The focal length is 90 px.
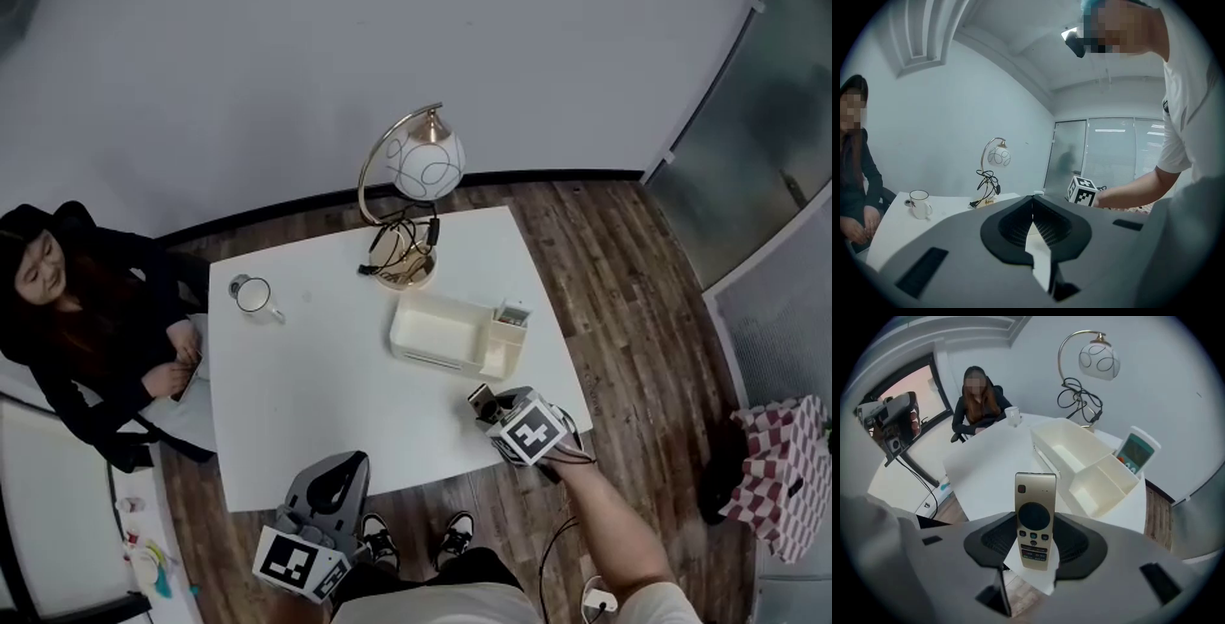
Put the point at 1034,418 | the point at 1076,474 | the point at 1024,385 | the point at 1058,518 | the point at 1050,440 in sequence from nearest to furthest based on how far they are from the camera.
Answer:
1. the point at 1058,518
2. the point at 1076,474
3. the point at 1050,440
4. the point at 1034,418
5. the point at 1024,385

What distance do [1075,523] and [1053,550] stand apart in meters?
0.12

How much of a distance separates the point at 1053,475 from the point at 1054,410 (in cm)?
138.7

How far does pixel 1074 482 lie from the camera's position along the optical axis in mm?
147

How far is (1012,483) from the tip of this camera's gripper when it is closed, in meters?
0.15

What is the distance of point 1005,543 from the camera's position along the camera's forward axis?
0.08m

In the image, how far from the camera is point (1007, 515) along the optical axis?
0.10 meters

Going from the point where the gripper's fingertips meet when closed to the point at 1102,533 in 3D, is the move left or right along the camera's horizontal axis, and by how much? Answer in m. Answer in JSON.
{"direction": "right", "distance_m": 0.057}

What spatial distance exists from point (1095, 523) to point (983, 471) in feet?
1.03

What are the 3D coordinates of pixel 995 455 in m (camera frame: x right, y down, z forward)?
(-0.145, -0.050, 0.327)

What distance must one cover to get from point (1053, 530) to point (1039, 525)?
2.0 cm

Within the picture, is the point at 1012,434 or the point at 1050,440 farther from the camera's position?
the point at 1012,434

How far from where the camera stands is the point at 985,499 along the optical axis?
21.9cm

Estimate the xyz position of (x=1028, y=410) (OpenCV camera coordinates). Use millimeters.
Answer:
(-106, -1025, 1424)

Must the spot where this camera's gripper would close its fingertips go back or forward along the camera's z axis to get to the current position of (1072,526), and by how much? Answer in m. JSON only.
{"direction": "back", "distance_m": 0.036}

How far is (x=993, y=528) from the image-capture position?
2.57 inches

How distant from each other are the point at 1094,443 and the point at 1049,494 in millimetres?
178

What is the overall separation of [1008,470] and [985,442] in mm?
233

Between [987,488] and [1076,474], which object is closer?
[1076,474]

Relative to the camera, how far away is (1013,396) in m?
1.38

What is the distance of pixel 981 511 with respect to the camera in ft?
0.65

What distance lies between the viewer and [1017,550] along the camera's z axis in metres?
0.14

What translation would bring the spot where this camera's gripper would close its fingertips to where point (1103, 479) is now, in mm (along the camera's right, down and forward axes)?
(135, -34, 38)

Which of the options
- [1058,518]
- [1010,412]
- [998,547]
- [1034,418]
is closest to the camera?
[998,547]

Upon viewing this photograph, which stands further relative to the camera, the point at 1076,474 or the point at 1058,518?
the point at 1076,474

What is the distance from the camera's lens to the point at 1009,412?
15.85 inches

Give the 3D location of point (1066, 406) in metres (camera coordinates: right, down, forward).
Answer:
(0.407, -0.823, 1.017)
